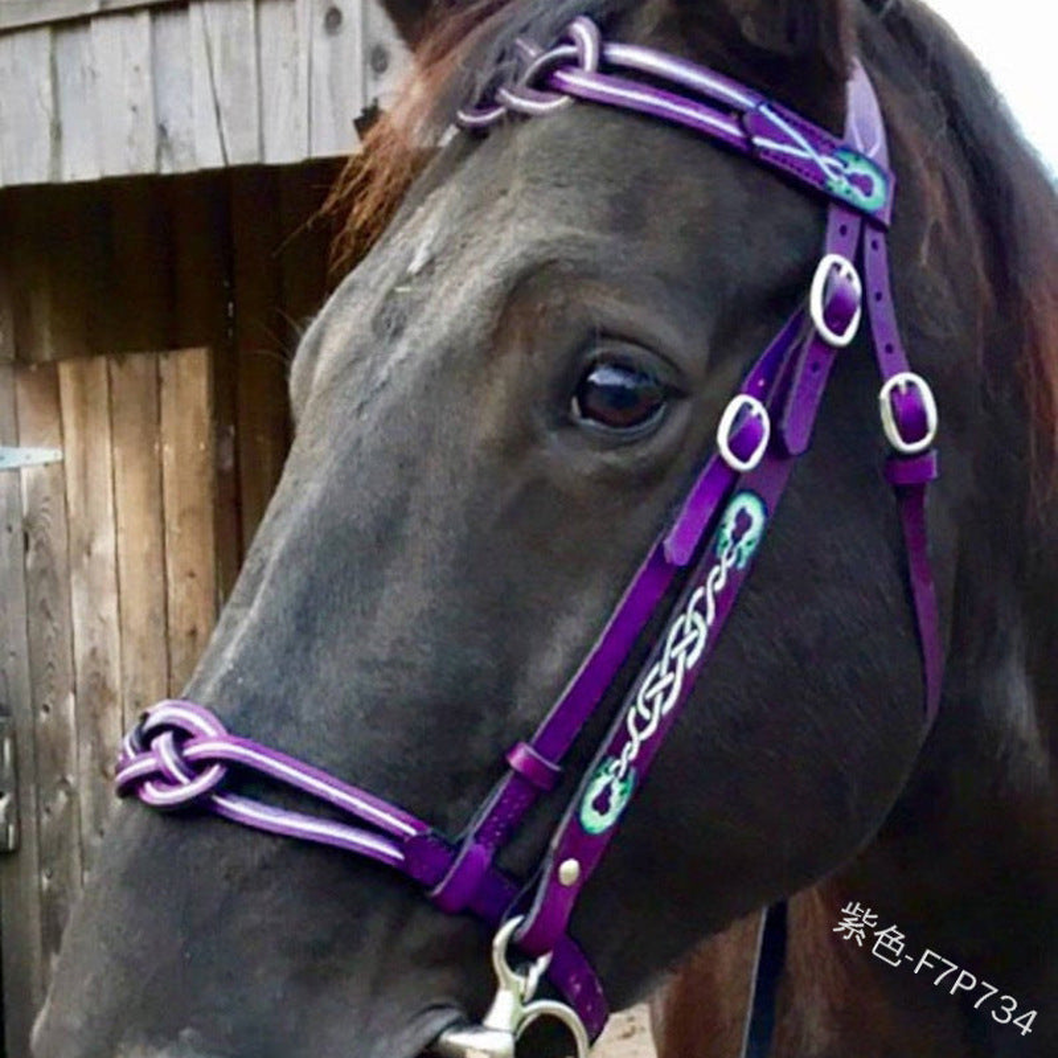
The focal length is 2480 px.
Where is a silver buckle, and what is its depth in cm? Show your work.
Location: (819, 306)
Endpoints: (835, 254), (836, 348)
Apparent size = sqrt((836 - 835)^2 + (348 - 254)^2) = 94 px
True size: about 4.1 cm
Distance = focal length * true size / apparent size = 2480 * 4.1 / 94 = 108.2 cm
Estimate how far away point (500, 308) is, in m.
1.039
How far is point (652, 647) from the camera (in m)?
1.047
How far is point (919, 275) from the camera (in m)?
1.126
